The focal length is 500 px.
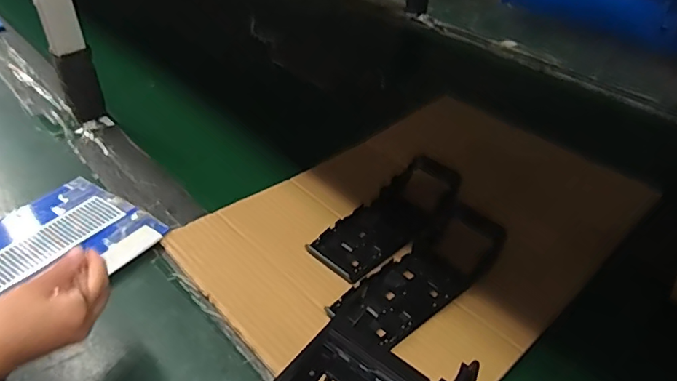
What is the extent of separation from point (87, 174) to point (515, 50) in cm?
96.5

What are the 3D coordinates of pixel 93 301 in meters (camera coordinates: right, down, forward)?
(-0.204, 0.093, 0.421)

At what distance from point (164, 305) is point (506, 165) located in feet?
1.569

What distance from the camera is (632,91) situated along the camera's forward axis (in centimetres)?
104.3

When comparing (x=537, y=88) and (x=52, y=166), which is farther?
(x=537, y=88)

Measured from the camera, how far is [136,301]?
1.804 feet

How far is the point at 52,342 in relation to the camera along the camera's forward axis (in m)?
0.401

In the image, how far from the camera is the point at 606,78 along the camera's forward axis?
1.086 meters

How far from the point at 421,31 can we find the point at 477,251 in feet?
2.848

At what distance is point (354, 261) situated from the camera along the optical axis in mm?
582

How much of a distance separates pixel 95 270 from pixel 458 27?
1135 millimetres

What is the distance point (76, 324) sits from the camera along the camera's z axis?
1.330 ft

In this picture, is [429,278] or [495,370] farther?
[429,278]

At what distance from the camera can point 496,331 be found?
526 mm

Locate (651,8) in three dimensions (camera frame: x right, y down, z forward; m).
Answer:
(1.018, -0.592, 1.581)

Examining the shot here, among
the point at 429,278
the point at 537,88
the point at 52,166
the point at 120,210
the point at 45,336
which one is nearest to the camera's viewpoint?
the point at 45,336

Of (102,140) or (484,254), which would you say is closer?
(484,254)

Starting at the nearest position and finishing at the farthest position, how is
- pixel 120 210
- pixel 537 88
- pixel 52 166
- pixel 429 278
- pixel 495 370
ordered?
pixel 495 370 < pixel 429 278 < pixel 120 210 < pixel 52 166 < pixel 537 88

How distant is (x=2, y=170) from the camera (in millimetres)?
748

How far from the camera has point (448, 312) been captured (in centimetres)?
54.3

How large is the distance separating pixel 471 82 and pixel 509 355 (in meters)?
0.833

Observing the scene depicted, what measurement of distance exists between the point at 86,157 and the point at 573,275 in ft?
2.311

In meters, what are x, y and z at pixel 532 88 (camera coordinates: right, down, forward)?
(0.441, -0.232, 1.116)
